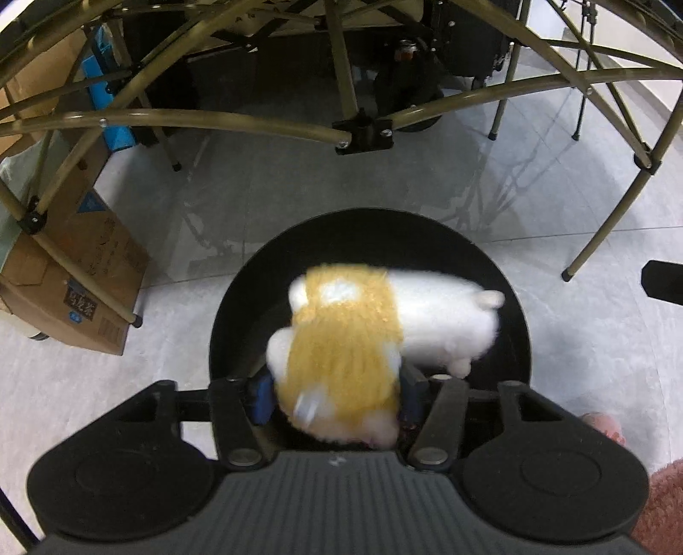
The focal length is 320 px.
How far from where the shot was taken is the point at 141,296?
21.29 inches

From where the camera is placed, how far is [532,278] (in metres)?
0.519

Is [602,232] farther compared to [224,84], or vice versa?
[224,84]

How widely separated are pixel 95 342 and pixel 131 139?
712 mm

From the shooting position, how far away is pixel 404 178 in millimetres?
644

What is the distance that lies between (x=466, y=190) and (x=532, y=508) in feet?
2.218

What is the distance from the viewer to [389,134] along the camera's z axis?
0.239 meters

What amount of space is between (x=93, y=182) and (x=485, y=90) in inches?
41.08

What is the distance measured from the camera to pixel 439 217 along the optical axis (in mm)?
591

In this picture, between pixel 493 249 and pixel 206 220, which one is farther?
pixel 206 220

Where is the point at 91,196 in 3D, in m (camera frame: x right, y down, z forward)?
(-0.409, -0.146, 0.391)

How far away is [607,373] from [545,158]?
0.574 m

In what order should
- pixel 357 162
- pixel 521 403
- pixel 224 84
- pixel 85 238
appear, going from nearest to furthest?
pixel 521 403
pixel 85 238
pixel 357 162
pixel 224 84

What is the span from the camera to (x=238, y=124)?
20.7 cm

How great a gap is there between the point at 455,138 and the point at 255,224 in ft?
1.743

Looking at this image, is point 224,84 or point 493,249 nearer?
point 493,249

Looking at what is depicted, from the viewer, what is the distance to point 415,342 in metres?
0.150

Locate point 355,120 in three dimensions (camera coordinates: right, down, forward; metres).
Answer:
(0.013, -0.134, 0.236)

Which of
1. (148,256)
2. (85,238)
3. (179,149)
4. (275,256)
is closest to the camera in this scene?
(275,256)

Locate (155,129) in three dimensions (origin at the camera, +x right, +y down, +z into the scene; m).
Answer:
(-0.423, -0.357, 0.578)

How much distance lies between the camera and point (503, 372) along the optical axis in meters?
0.207

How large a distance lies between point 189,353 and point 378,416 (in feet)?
1.527

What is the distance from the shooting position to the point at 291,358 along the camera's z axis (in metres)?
0.116
